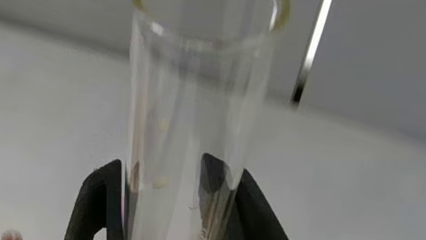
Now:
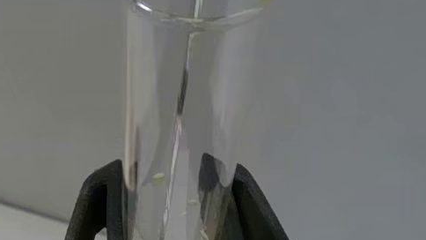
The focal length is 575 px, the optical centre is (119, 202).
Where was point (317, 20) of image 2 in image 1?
out of view
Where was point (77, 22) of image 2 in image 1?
out of view
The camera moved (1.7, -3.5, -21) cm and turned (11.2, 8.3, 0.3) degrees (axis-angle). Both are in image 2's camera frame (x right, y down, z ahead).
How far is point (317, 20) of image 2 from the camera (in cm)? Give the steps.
Same point in image 1: out of view, so can't triangulate
Depth by eye ≈ 35.6 cm
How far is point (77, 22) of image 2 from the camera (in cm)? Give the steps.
Same point in image 1: out of view, so can't triangulate
Depth by eye ≈ 41.3 cm
